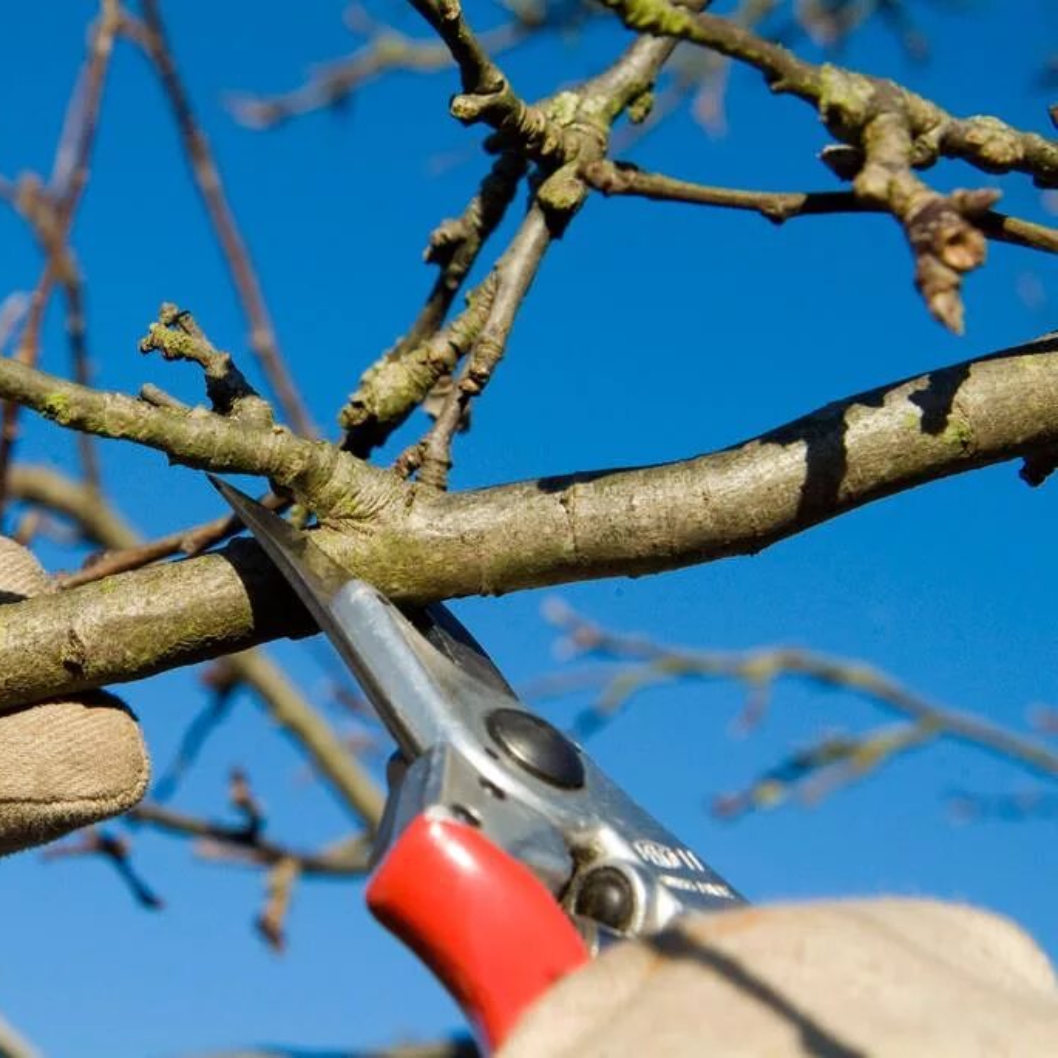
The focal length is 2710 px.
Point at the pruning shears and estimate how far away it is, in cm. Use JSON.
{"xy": [487, 805], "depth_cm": 47.2}
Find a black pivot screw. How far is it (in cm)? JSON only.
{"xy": [538, 746], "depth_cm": 49.3}
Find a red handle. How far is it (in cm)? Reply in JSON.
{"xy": [474, 921], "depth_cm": 44.3}
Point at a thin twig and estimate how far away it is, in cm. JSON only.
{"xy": [484, 343], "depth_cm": 57.3}
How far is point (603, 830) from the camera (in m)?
0.48
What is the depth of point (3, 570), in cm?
57.7
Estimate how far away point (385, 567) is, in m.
0.53
